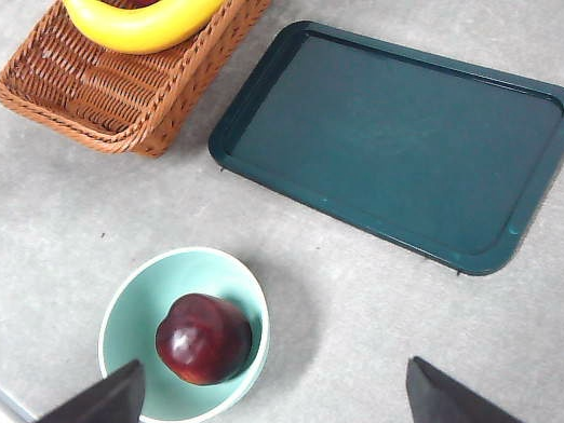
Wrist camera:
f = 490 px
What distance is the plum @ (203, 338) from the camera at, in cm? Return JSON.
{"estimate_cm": 31.1}
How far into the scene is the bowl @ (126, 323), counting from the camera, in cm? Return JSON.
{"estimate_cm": 34.3}
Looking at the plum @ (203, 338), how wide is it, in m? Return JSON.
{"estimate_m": 0.062}
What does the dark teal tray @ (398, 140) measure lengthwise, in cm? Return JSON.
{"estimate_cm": 26.9}
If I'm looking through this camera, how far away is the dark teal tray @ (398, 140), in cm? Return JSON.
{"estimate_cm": 38.9}
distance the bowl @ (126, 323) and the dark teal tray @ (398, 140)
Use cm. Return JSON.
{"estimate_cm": 25.0}
